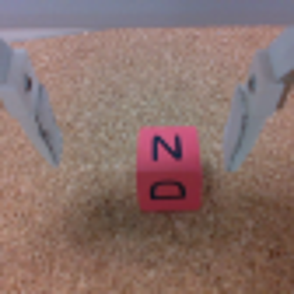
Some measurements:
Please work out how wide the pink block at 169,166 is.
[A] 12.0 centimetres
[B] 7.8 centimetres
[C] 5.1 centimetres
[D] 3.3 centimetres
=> D
